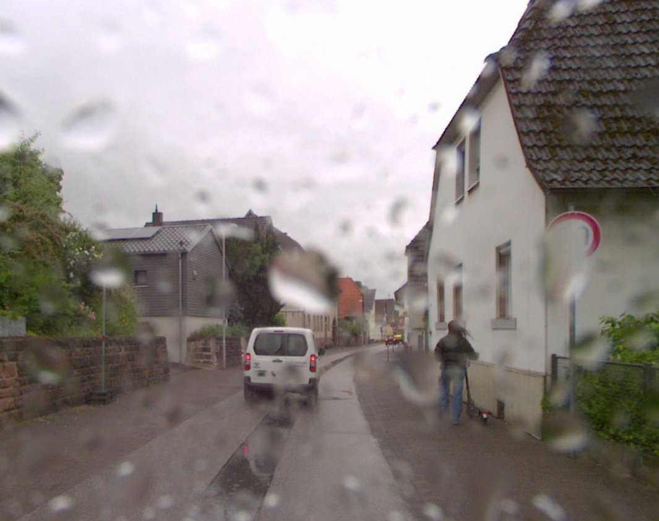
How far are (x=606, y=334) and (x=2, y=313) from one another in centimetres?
990

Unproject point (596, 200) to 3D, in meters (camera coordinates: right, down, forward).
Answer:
(3.09, -0.65, 7.94)

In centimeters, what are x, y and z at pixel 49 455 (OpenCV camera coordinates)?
(-360, 243, 697)

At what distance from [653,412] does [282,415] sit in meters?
8.63

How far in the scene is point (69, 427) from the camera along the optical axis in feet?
29.8

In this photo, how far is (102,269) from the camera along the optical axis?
15.8 metres

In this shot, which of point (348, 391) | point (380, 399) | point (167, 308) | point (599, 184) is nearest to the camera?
point (599, 184)

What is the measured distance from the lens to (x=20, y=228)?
12.4 m

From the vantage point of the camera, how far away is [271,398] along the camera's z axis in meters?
15.0

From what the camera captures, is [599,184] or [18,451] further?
[599,184]

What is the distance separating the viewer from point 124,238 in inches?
1110

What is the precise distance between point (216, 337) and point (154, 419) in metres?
15.2

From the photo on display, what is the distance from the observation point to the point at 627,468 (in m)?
6.47

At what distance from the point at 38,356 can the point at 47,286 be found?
2.40m

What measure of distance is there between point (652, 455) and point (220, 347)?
69.8 ft

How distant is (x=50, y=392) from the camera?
34.5 ft

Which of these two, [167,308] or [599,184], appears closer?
[599,184]

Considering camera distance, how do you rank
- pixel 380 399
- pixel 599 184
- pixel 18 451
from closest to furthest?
pixel 18 451 < pixel 599 184 < pixel 380 399

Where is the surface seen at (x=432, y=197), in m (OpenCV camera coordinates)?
(2.53, -1.58, 16.99)

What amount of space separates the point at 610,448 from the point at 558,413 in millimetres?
1495

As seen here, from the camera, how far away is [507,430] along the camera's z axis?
31.3 feet

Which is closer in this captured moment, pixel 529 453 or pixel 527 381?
pixel 529 453

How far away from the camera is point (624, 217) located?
8965 mm
